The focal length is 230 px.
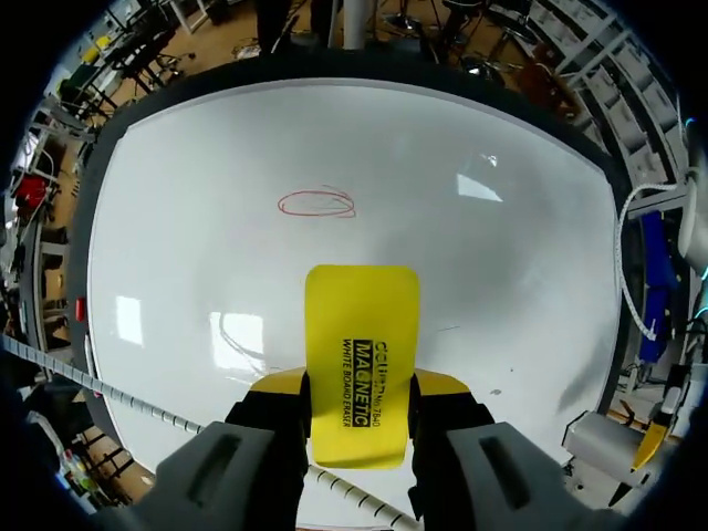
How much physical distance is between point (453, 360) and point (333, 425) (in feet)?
0.46

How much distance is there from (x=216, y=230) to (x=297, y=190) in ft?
0.28

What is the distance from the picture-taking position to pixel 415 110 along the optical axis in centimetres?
19.7

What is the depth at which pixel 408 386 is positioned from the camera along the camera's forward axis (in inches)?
3.37

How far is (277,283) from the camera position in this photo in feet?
0.60

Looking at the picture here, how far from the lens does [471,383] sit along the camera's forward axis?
188mm

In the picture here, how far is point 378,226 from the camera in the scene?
190 millimetres

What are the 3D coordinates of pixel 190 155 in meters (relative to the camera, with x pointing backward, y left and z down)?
(-0.184, 0.187, -0.127)

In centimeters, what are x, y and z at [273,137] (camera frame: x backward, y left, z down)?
(-18.9, 8.4, -12.9)

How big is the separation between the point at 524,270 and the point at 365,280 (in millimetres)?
198

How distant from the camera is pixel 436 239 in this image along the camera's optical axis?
0.629 feet

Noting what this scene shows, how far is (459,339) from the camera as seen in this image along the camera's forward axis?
0.19 metres

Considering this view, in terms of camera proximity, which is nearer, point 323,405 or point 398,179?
point 323,405

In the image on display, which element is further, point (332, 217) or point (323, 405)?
point (332, 217)

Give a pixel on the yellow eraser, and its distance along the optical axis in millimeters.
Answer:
(362, 371), 86 millimeters

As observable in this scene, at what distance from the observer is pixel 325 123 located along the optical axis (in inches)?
7.56

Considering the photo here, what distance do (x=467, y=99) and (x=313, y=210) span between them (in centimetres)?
22.9

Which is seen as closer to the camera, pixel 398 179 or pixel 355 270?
pixel 355 270
